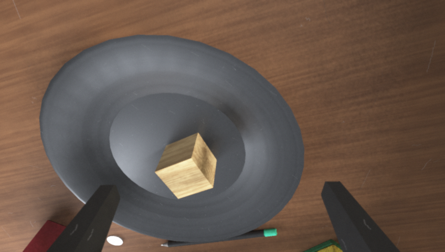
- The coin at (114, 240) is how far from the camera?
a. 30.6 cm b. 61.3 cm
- a
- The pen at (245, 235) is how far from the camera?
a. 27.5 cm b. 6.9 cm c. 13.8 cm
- a
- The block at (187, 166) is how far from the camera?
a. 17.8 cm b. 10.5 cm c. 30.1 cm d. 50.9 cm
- a
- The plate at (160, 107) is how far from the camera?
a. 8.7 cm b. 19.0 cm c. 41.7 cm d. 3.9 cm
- b
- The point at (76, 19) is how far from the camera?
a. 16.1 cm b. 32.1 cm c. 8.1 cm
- a
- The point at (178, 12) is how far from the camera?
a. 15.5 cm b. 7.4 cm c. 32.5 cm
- a
